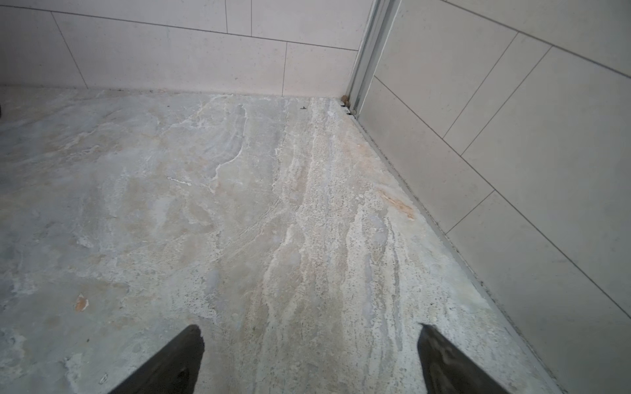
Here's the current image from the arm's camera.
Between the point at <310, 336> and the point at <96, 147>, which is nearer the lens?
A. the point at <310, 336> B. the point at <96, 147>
A
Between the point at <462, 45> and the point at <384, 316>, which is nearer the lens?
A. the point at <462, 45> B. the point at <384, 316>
B
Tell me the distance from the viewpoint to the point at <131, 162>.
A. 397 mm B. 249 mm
B
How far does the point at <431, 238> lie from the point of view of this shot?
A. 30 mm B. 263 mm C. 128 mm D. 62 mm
B
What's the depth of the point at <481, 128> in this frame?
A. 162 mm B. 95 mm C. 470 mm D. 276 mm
D
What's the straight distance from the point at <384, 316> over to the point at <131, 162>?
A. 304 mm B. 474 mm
A
